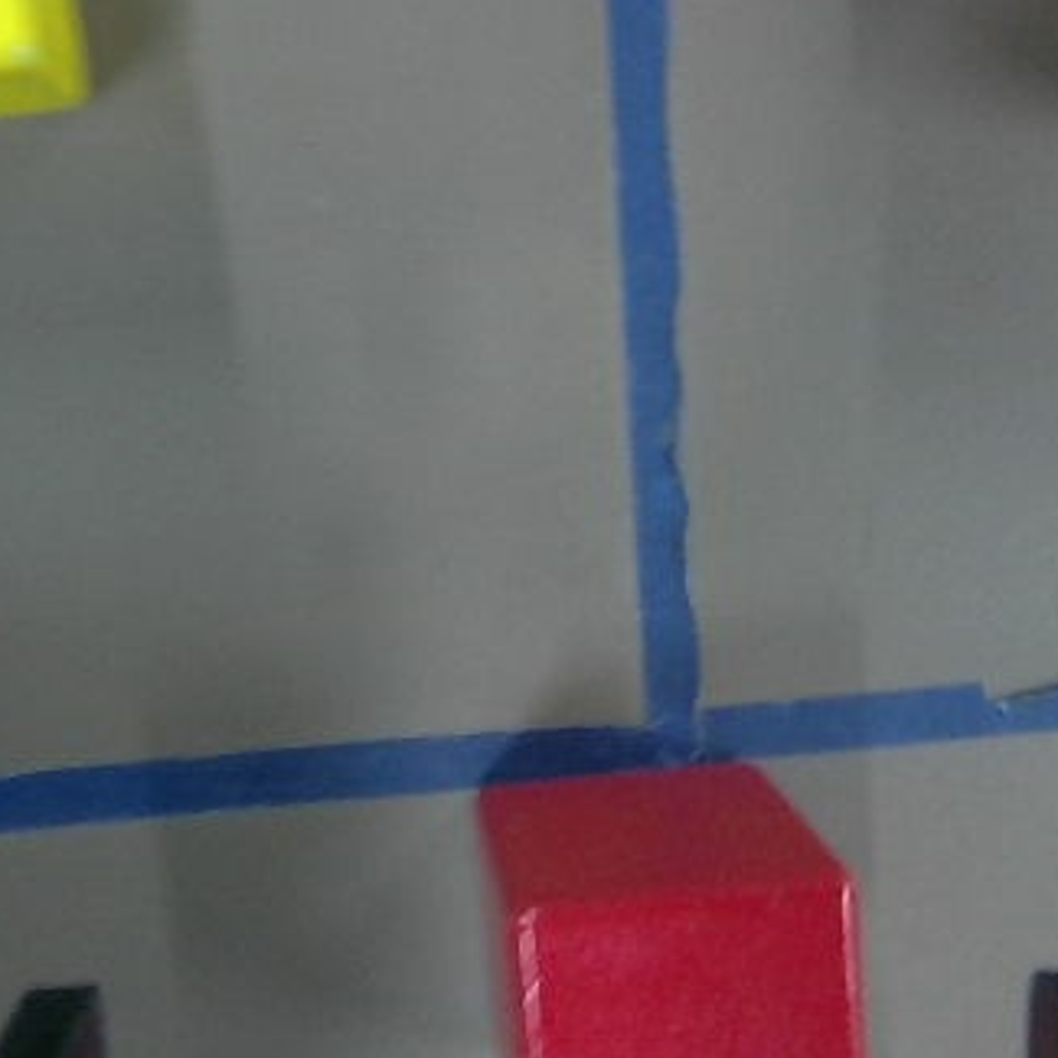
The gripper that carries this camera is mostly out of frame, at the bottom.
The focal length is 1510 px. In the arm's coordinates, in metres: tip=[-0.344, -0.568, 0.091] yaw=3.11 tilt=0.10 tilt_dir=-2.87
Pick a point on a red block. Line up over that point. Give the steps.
Red block: pixel (677, 919)
Spot straight below the gripper: (461, 769)
Error right in the picture ≈ 0.024 m
Error up in the picture ≈ -0.009 m
Picture right, in the arm's axes = (cos(yaw), sin(yaw)) = (cos(3.11), sin(3.11)) = (-1.000, 0.032)
Picture up, in the arm's axes = (-sin(yaw), cos(yaw)) = (-0.032, -1.000)
Move = error right × picture right + error up × picture up = 0.024 × (-1.000, 0.032) + (-0.009) × (-0.032, -1.000) = (-0.024, 0.010) m
New position = tip + move = (-0.344, -0.568) + (-0.024, 0.010) = (-0.368, -0.558) m
Length of the move = √((-0.024)² + 0.010²) = 0.026 m
Lined up already (within 0.02 m)? 0.026 ≥ 0.02, so no
